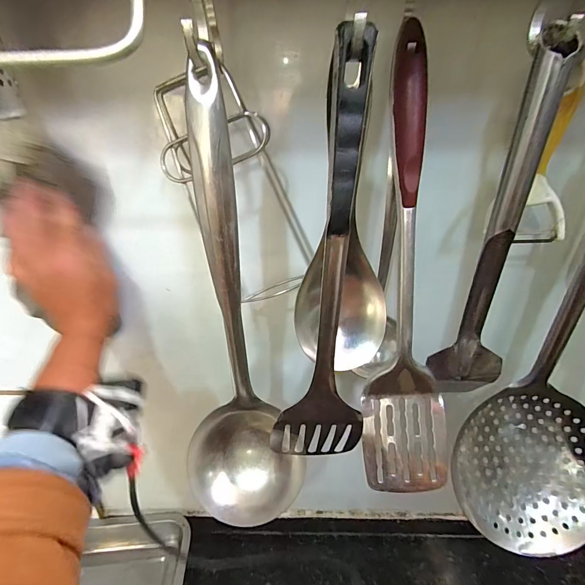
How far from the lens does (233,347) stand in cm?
27.8

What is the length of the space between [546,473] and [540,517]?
0.041 meters

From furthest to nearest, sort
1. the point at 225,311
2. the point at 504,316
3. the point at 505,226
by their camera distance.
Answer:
the point at 504,316 > the point at 225,311 > the point at 505,226

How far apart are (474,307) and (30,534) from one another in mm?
335

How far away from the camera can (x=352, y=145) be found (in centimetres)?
18.4

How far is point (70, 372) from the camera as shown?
0.294m

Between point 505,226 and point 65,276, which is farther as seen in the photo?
point 65,276

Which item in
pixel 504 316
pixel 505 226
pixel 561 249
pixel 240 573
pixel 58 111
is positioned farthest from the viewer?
pixel 240 573

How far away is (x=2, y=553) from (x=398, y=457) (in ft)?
0.890

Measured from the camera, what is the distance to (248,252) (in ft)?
1.118

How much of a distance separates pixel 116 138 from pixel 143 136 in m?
0.024

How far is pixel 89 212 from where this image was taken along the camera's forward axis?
1.063ft

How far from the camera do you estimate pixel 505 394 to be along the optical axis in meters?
0.318

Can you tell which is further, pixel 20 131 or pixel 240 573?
pixel 240 573

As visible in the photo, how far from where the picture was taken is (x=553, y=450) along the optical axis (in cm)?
33.3

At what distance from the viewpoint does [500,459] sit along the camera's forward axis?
1.099ft

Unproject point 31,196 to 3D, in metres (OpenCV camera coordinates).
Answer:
(-0.228, -0.084, 0.296)

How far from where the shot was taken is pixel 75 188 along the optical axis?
31.4cm

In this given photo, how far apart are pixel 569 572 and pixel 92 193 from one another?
0.812 metres

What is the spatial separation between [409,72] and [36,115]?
0.975ft

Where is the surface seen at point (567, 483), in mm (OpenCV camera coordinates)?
(267, 186, 328)

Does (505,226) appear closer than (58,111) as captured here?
Yes

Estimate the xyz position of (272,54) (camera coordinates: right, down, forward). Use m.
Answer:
(-0.015, -0.187, 0.266)
